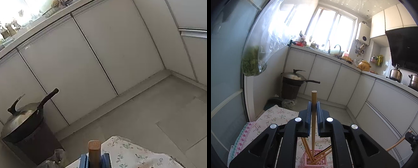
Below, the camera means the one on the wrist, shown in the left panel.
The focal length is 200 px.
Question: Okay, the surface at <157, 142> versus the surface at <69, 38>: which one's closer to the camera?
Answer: the surface at <157, 142>

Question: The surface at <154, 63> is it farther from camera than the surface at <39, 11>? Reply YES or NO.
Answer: NO

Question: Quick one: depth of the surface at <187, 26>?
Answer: 2.8 feet

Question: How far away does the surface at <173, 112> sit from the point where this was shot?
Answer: 3.5 feet

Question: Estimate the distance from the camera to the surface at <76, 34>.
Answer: 4.0 feet

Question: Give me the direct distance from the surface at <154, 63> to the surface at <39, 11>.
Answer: 3.7 feet

